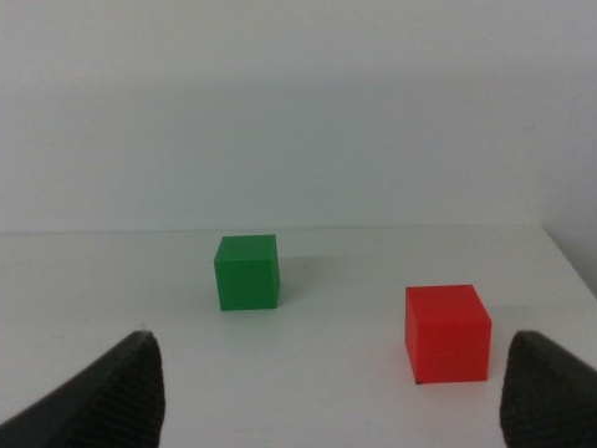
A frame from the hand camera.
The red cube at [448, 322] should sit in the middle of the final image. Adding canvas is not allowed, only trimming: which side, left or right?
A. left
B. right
A
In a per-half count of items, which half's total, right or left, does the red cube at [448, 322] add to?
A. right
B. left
A
